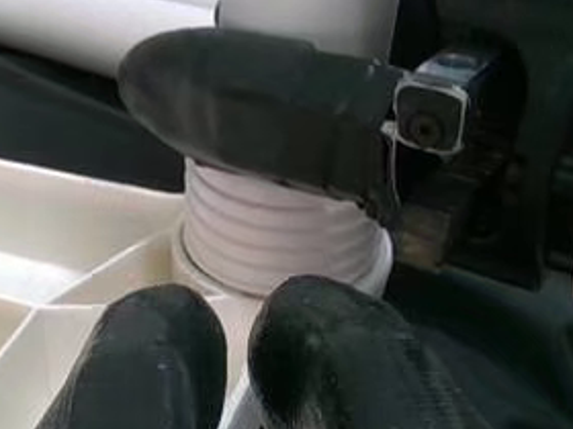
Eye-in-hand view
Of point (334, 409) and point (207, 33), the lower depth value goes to point (334, 409).
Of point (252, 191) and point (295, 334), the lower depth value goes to point (295, 334).
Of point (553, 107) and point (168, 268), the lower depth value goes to point (553, 107).
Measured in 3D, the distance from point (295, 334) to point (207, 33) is 10.3cm.
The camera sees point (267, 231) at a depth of 19.2cm.
